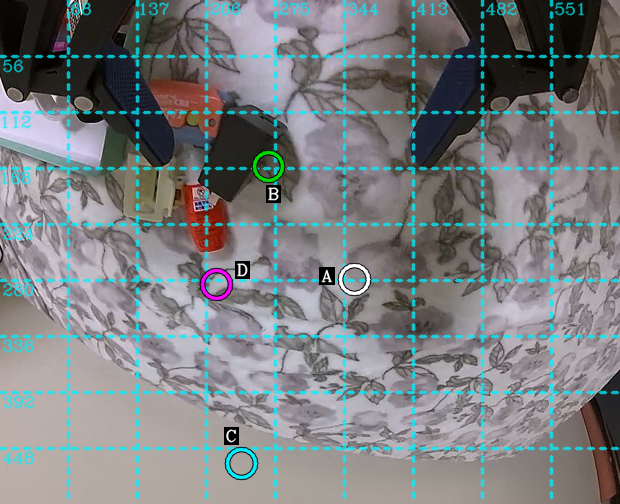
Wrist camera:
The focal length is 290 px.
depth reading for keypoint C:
13 inches
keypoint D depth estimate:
9 inches
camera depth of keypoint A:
9 inches
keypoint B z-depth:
7 inches
